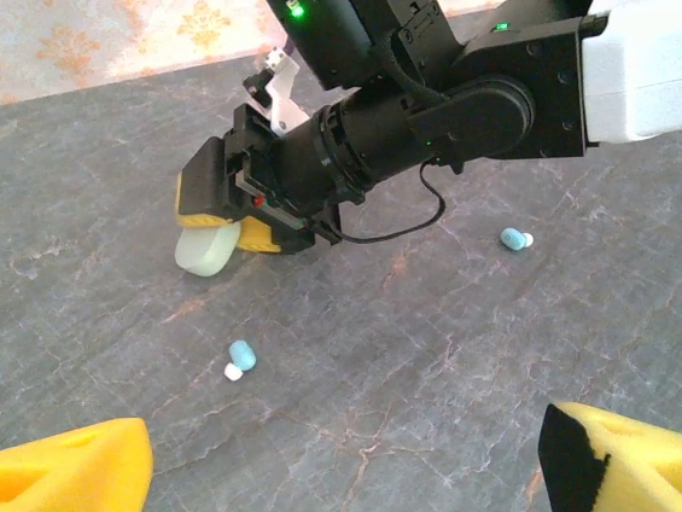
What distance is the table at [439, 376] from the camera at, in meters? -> I'd say 0.333 m.
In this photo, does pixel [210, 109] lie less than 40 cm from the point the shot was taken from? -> No
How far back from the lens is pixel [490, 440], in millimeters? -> About 309 mm from the camera.
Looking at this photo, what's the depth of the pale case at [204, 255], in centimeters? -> I'd estimate 34.2 cm.
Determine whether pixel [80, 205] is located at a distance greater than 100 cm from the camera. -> No
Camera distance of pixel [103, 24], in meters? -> Around 0.480 m.
